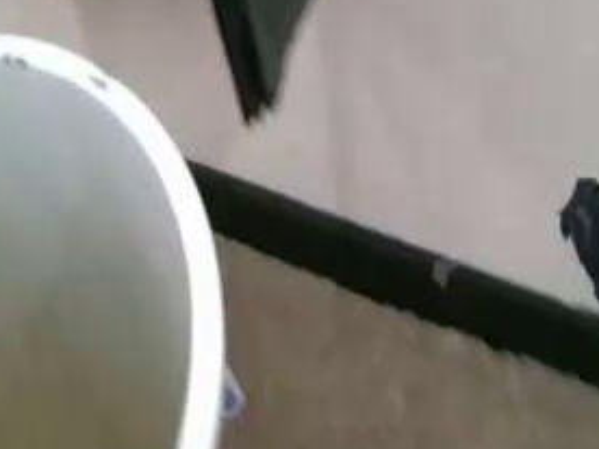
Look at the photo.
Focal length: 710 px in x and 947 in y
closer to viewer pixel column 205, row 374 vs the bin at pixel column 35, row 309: Pixel column 205, row 374
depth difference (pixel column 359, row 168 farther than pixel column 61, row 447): 9.1 centimetres
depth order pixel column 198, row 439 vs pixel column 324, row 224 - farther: Pixel column 324, row 224
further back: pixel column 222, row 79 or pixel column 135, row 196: Pixel column 222, row 79
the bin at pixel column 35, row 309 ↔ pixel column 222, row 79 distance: 20.0 centimetres
